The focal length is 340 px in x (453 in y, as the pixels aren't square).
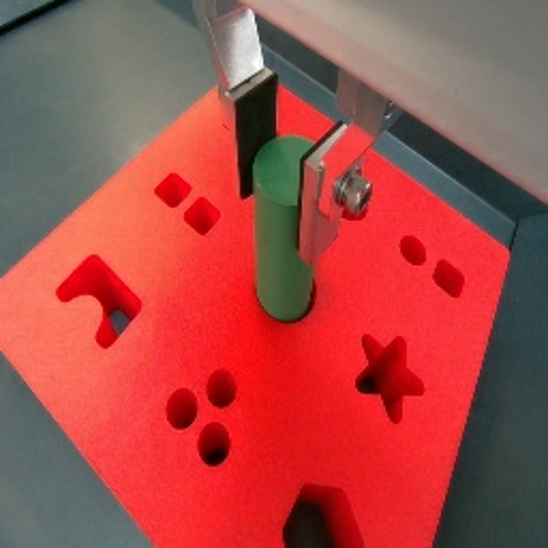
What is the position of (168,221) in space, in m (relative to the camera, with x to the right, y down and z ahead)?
(-0.061, -0.024, 0.204)

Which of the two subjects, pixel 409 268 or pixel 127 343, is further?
pixel 409 268

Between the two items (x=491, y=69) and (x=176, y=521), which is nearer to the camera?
(x=491, y=69)

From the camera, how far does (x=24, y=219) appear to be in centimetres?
25.0

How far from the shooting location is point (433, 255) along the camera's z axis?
0.709 feet

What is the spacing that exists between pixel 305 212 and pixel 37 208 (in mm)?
234

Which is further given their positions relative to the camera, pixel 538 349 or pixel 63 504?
pixel 538 349

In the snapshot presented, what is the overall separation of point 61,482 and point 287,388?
0.440 ft

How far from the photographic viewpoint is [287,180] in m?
0.136

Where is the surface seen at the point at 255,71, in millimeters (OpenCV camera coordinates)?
(-5, -60, 131)

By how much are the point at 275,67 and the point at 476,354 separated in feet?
0.968

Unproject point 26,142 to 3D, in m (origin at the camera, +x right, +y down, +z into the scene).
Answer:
(-0.205, -0.084, 0.281)

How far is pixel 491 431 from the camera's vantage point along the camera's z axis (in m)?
0.210

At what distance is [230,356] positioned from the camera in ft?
0.568

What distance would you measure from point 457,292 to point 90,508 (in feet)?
0.782

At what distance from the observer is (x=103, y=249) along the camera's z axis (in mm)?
191

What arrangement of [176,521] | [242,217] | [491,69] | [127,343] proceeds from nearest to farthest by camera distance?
[491,69] < [176,521] < [127,343] < [242,217]

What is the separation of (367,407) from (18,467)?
19.3 centimetres

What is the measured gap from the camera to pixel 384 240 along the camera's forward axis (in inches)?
8.52

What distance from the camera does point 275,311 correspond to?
17.9 cm

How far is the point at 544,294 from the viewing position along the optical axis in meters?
0.247

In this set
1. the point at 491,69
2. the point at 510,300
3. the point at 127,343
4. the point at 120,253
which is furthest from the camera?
the point at 510,300

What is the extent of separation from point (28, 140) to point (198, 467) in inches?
10.43
